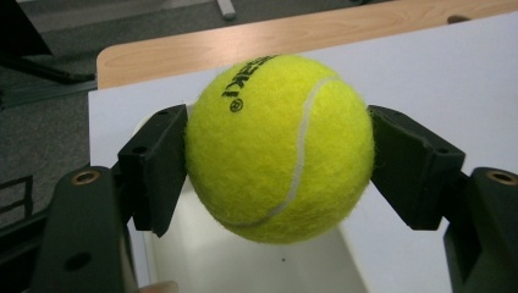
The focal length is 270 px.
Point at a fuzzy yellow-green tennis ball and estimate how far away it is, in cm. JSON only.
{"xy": [279, 141], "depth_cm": 7.7}
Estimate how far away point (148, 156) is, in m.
0.074
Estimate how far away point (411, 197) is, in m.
0.083
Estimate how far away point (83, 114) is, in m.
1.078
